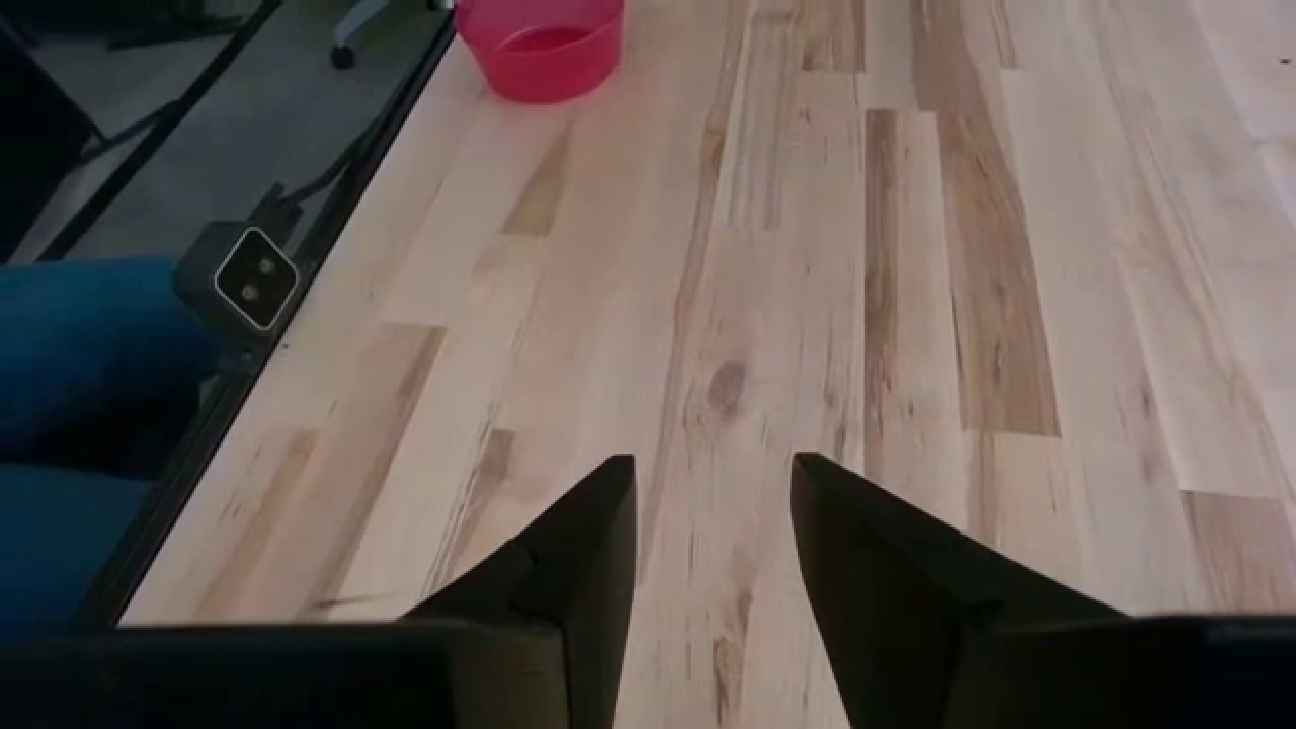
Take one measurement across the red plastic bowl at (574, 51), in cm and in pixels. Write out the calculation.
Actual size ≈ 10.2 cm
Edge pixels: (472, 51), (620, 51)
Apparent size = 620 − 472 = 148 px
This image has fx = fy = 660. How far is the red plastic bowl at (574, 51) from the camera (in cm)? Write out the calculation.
Depth = focal length × actual size ÷ apparent size = 660 × 10.2 ÷ 148 = 45.5 cm
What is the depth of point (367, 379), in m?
0.347
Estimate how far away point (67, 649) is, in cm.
3.4
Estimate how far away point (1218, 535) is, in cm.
27.1
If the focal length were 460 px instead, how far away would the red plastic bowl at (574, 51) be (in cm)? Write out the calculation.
Depth = focal length × actual size ÷ apparent size = 460 × 10.2 ÷ 148 = 31.7 cm
